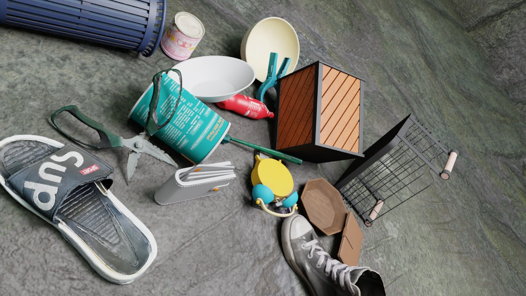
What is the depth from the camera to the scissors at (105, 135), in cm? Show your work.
Edge pixels: (51, 122), (181, 74)
Physical size parallel to the image plane: about 21.5 cm
Size in the image = sqrt((181 - 51)^2 + (122 - 74)^2) = 139 px
Focal length: about 380 px
Depth = focal length * physical size / size in the image = 380 * 21.5 / 139 = 58.8 cm
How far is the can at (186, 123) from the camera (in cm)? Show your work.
Edge pixels: (144, 91), (218, 146)
Physical size parallel to the image plane: about 15.9 cm
Size in the image = sqrt((218 - 144)^2 + (146 - 91)^2) = 92 px
Depth = focal length * physical size / size in the image = 380 * 15.9 / 92 = 65.7 cm
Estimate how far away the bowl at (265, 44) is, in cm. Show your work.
Edge pixels: (262, 19), (262, 82)
Physical size parallel to the image plane: about 14.9 cm
Size in the image = 82 - 19 = 63 px
Depth = focal length * physical size / size in the image = 380 * 14.9 / 63 = 89.9 cm
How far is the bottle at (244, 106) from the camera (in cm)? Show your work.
Edge pixels: (224, 100), (273, 117)
Physical size parallel to the image plane: about 11.3 cm
Size in the image = sqrt((273 - 224)^2 + (117 - 100)^2) = 52 px
Depth = focal length * physical size / size in the image = 380 * 11.3 / 52 = 82.6 cm
